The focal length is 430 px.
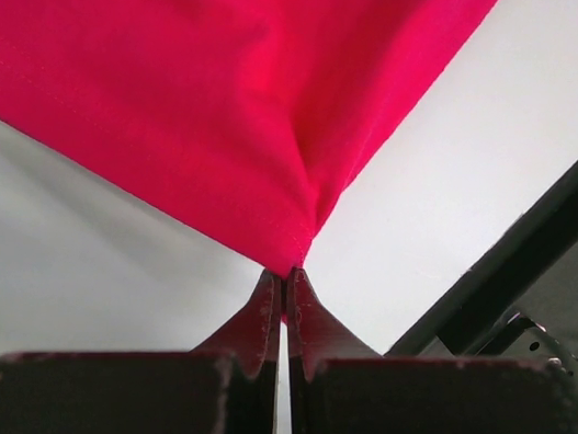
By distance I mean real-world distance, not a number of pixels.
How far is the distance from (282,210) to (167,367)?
0.138 metres

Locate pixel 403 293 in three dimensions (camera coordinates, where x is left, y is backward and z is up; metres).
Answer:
(-0.058, -0.217, -0.038)

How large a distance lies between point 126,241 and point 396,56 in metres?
0.128

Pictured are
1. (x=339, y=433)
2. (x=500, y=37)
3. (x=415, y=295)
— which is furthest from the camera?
(x=415, y=295)

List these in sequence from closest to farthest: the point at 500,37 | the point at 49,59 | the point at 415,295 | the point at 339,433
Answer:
the point at 339,433
the point at 49,59
the point at 500,37
the point at 415,295

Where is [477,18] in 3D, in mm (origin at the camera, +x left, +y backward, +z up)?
(-74, -169, 78)

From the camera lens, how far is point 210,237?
173 millimetres

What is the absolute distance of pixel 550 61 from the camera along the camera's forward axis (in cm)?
19.0

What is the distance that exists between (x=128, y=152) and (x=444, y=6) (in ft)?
0.418

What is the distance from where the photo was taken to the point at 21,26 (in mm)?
142

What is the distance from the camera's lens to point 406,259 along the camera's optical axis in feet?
0.688

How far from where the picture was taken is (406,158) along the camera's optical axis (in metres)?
0.191

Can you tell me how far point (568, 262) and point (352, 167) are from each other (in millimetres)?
147

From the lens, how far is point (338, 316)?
21.3 centimetres

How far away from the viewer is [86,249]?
0.576ft

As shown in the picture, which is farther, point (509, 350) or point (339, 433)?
point (509, 350)

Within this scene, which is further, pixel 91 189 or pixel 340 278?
pixel 340 278

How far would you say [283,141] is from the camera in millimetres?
165

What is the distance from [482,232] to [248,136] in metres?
0.129

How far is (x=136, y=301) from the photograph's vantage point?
0.188 m

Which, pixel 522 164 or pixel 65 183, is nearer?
pixel 65 183

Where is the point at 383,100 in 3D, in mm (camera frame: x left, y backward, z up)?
(-36, -164, 44)

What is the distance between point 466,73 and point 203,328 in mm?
162
